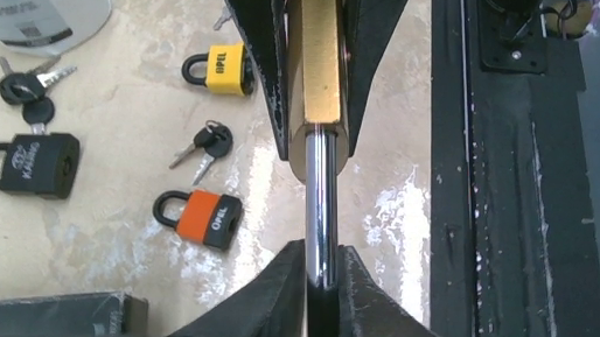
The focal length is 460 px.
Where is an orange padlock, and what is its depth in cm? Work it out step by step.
Pixel: (210, 217)
Endpoints: (155, 201), (236, 226)
Apparent span = sqrt((236 - 155)**2 + (226 - 201)**2) = 85 px
True span ~ 7.5 cm
Distance from the camera = focal length * true span / apparent span = 460 * 7.5 / 85 = 40.6 cm
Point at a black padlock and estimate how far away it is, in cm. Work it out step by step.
Pixel: (41, 163)
Endpoints: (18, 194), (25, 134)
Apparent span = sqrt((25 - 18)**2 + (194 - 134)**2) = 60 px
True span ~ 5.3 cm
Distance from the camera = focal length * true span / apparent span = 460 * 5.3 / 60 = 40.6 cm
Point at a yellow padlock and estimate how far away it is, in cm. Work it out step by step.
Pixel: (230, 76)
Endpoints: (217, 44), (217, 93)
Apparent span = 93 - 44 = 49 px
True span ~ 4.7 cm
Distance from the camera = focal length * true span / apparent span = 460 * 4.7 / 49 = 44.1 cm
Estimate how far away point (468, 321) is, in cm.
38.3
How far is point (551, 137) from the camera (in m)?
0.450
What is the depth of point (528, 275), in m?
0.396
